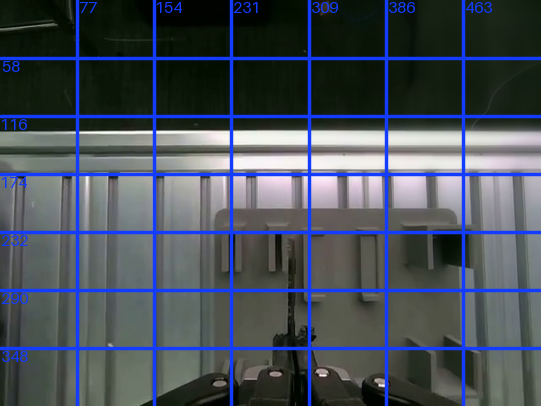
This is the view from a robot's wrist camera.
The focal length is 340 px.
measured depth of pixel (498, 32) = 116.1 centimetres
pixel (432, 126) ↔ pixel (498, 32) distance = 43.1 centimetres
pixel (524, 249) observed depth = 29.3 centimetres
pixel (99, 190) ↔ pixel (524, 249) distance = 37.5 centimetres
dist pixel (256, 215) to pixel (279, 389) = 19.0 centimetres
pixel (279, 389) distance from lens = 9.8 centimetres
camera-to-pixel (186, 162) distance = 28.8 centimetres
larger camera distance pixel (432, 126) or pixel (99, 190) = pixel (432, 126)
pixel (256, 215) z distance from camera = 28.1 centimetres
